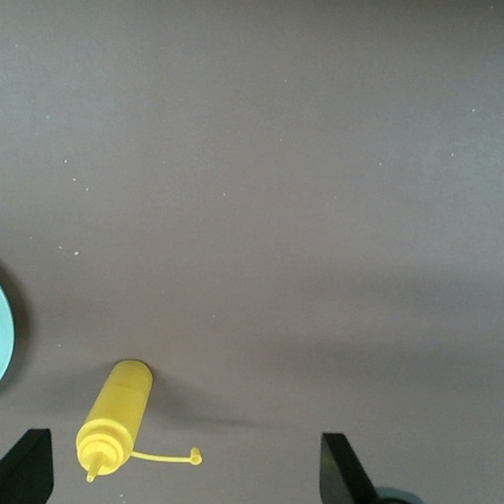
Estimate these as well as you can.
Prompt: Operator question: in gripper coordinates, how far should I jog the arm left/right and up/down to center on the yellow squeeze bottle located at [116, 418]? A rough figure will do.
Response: Go 78 millimetres to the left and 92 millimetres down.

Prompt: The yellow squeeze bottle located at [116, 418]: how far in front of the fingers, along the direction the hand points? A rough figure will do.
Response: About 226 millimetres, forward only.

